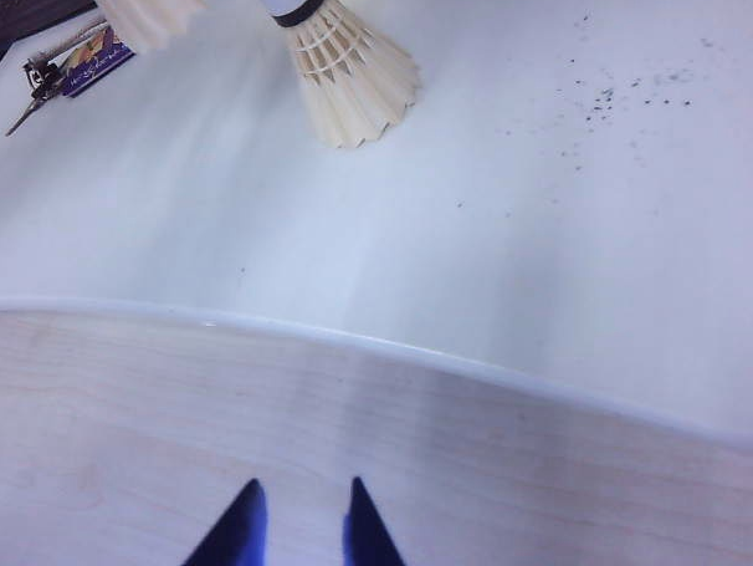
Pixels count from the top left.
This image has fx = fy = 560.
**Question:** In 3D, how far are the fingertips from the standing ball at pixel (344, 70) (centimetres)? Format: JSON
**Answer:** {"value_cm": 20.0}

